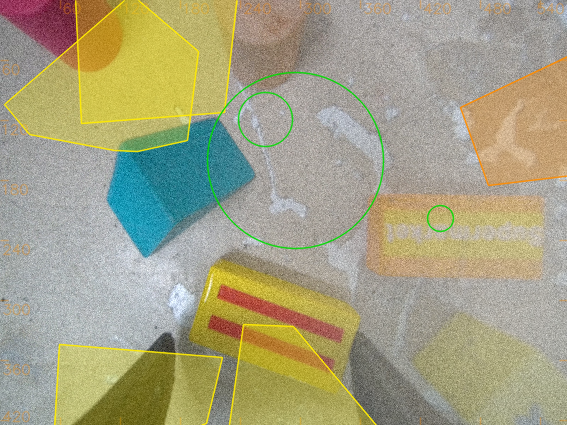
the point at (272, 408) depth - 10.3 centimetres.
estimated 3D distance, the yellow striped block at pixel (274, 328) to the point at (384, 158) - 7.8 centimetres.
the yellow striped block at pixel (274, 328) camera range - 9.0 centimetres.
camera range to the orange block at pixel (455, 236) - 9.4 centimetres.
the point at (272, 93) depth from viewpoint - 10.1 centimetres.
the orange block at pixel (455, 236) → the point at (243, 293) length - 8.0 centimetres.
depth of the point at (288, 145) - 10.2 centimetres.
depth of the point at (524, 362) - 8.2 centimetres.
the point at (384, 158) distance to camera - 10.5 centimetres.
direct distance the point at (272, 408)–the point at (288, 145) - 10.5 centimetres.
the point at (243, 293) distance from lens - 8.9 centimetres.
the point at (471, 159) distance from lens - 10.8 centimetres.
